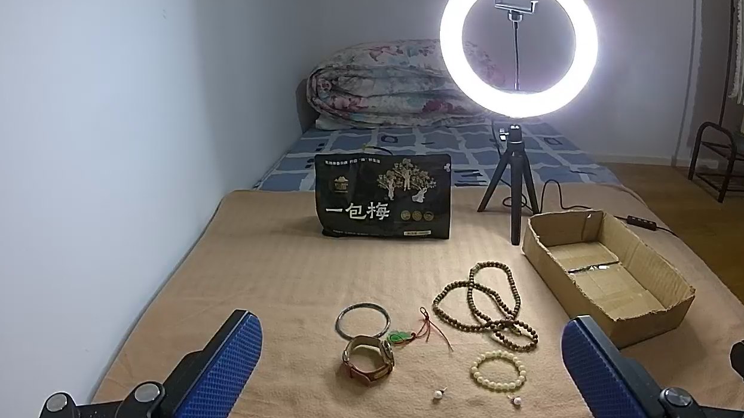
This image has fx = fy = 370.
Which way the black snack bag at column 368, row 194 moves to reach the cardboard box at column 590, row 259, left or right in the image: right.
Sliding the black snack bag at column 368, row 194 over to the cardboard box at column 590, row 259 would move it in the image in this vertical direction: down.
